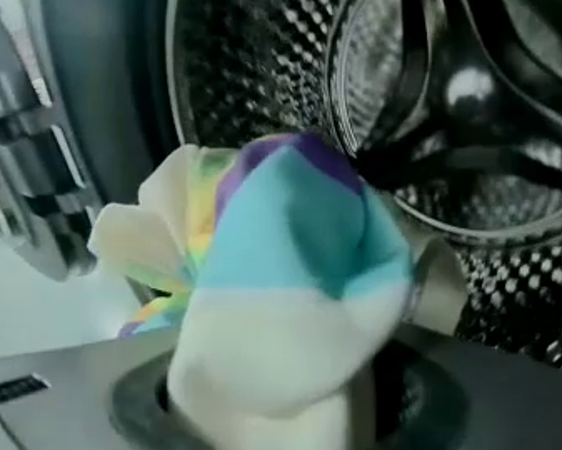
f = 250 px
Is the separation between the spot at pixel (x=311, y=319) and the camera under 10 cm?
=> Yep
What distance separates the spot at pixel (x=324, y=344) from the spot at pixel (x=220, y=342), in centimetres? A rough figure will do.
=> Straight line: 3 cm.
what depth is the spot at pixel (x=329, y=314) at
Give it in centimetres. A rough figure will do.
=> 7 cm or so.
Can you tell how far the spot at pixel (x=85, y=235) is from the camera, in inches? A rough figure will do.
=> Around 9 in.
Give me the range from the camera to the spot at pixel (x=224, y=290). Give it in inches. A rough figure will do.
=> Looks like 3 in.
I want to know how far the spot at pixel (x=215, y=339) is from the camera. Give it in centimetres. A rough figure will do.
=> Approximately 7 cm.
